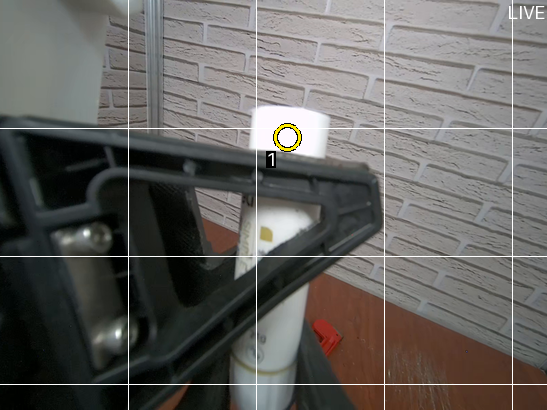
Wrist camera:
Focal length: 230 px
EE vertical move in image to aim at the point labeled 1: up
